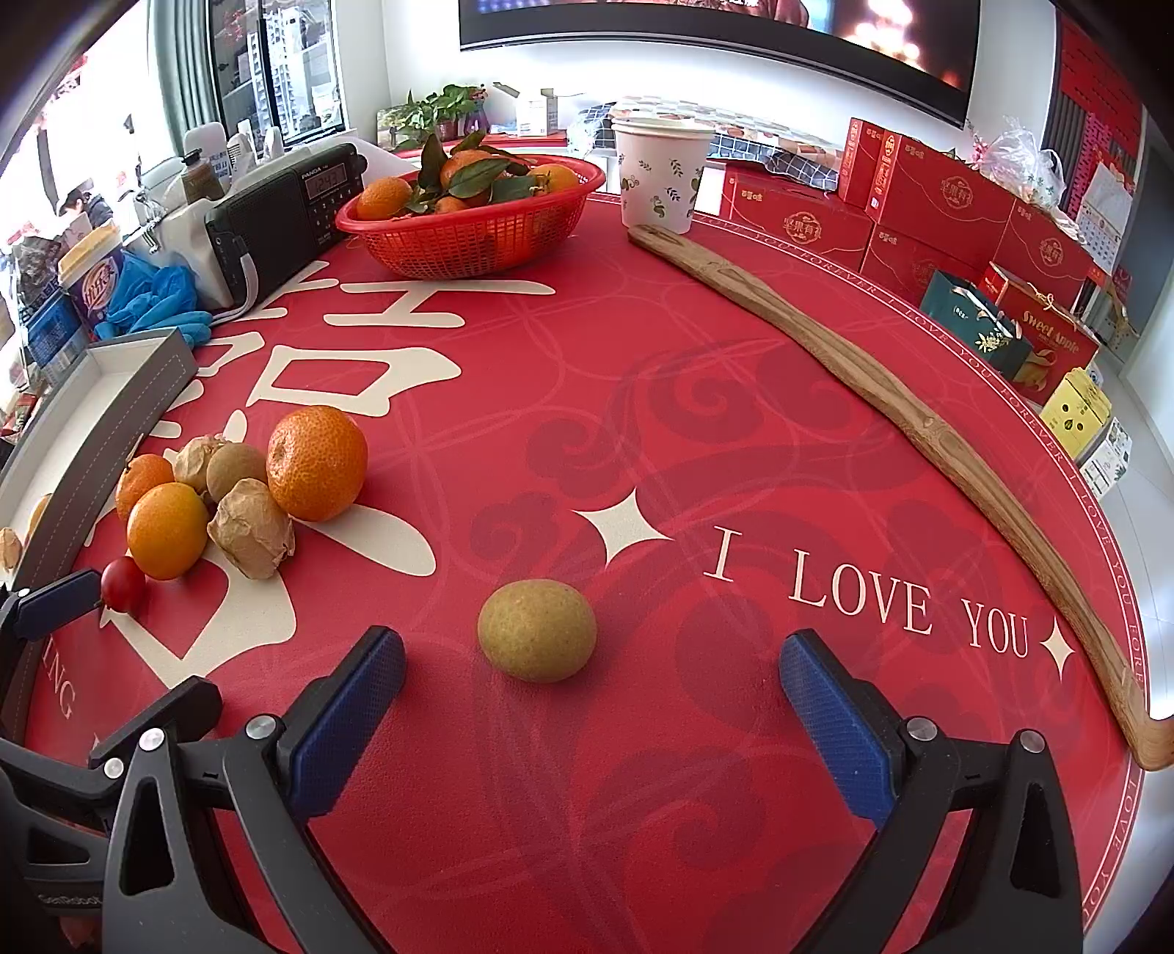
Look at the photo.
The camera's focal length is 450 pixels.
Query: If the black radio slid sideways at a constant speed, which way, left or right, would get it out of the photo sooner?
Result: Left.
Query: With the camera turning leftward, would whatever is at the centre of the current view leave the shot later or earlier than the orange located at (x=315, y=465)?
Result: Earlier.
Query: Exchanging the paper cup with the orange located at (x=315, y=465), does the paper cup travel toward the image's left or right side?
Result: Left.
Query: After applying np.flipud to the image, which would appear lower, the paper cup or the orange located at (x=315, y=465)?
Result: The paper cup.
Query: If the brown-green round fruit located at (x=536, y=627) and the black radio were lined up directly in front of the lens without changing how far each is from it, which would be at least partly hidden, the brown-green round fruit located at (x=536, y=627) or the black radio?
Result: The black radio.
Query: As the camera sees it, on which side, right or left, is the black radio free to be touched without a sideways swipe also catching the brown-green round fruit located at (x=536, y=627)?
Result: Left.
